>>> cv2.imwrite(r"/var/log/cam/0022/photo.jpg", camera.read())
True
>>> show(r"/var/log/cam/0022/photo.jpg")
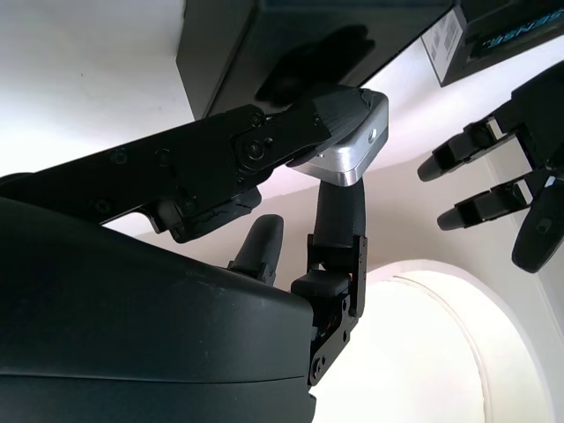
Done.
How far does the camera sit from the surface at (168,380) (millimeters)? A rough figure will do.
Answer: 61 millimetres
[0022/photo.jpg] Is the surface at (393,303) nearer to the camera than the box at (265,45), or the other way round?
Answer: the box at (265,45)
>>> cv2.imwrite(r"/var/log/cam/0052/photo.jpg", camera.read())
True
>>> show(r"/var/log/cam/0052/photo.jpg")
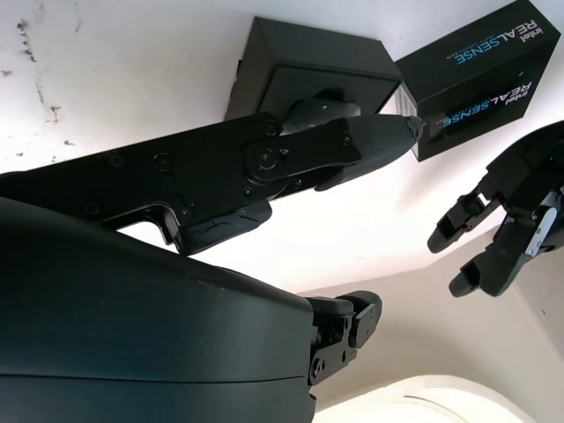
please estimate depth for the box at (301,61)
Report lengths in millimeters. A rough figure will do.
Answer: 175 millimetres
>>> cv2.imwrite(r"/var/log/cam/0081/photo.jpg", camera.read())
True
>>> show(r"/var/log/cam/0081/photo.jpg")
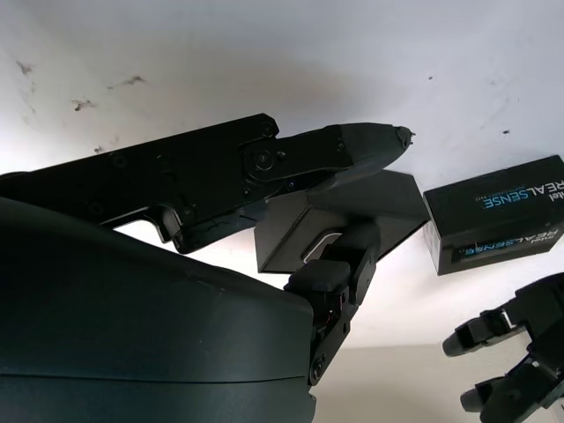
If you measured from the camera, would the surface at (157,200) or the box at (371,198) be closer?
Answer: the surface at (157,200)
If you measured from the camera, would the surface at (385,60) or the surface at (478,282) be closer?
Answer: the surface at (385,60)
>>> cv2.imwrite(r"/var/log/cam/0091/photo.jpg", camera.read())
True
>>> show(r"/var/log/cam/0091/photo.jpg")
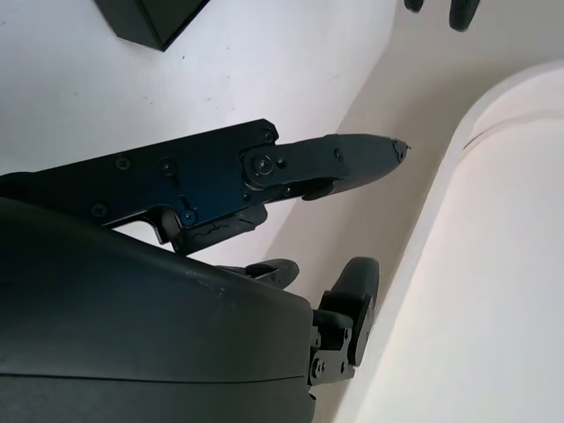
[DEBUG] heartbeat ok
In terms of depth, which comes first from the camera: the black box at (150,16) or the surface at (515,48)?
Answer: the black box at (150,16)
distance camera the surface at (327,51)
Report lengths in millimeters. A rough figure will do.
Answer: 550 millimetres
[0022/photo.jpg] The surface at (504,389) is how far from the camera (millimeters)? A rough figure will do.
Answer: 1039 millimetres
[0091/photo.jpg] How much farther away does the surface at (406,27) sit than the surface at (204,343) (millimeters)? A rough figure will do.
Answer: 954 millimetres
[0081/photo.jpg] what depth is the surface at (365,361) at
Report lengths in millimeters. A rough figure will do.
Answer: 908 millimetres
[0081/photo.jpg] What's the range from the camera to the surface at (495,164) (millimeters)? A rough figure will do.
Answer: 238 millimetres
